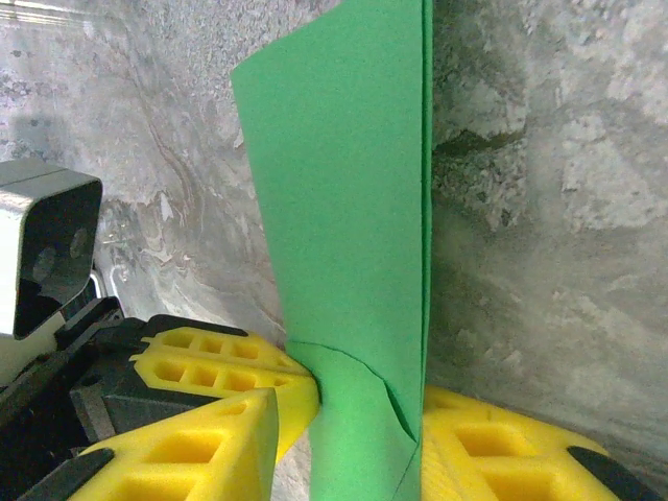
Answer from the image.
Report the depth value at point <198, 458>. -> Point <198, 458> lies at roughly 7.3 cm from the camera.
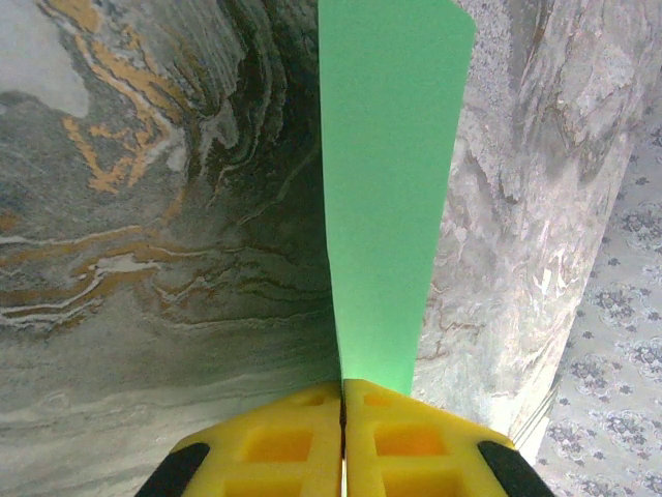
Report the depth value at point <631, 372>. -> Point <631, 372> lies at roughly 56.9 cm from the camera.
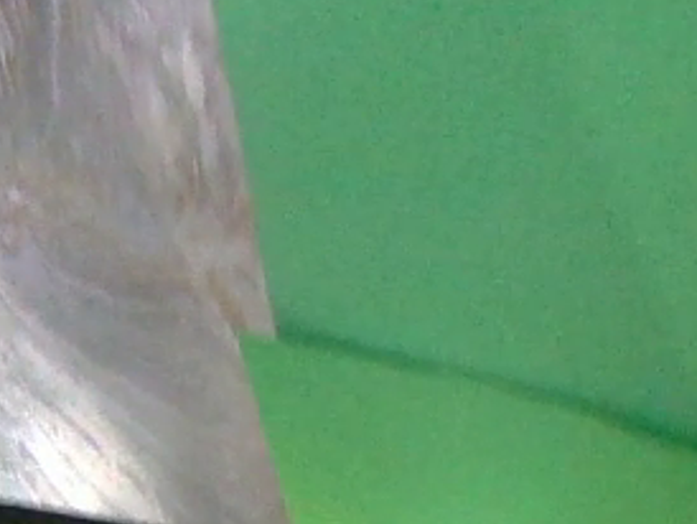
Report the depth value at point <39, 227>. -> Point <39, 227> lies at roughly 19.7 cm from the camera.
